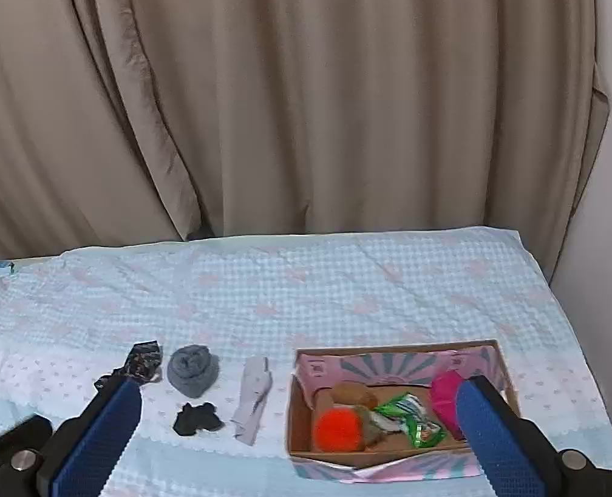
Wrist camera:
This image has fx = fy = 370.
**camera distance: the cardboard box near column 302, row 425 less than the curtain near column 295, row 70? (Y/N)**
Y

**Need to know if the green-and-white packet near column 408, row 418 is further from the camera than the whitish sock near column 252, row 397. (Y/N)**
N

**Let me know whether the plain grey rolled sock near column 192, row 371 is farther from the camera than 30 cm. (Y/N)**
Y

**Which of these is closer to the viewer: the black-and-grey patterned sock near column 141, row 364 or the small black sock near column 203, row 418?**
the small black sock

